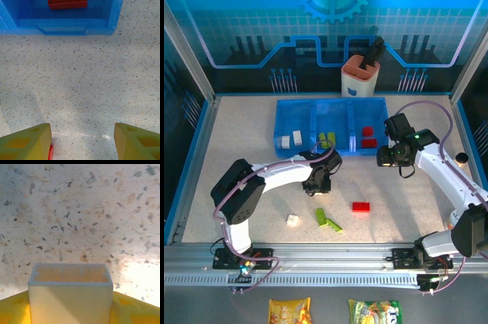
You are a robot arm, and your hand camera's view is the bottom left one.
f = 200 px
the surface at (37, 264) camera distance (mm) ... 86
the white lego at (70, 319) depth estimate (mm) ... 79
the surface at (122, 256) camera distance (mm) ... 103
depth of the surface at (103, 197) (mm) ... 91
closer to viewer the surface at (79, 296) vs the surface at (114, 266) ... surface at (79, 296)
the surface at (130, 271) observed depth (mm) ... 107
est. distance the surface at (37, 264) to the white lego at (70, 319) (mm) ... 27
the surface at (21, 181) camera depth (mm) ... 86
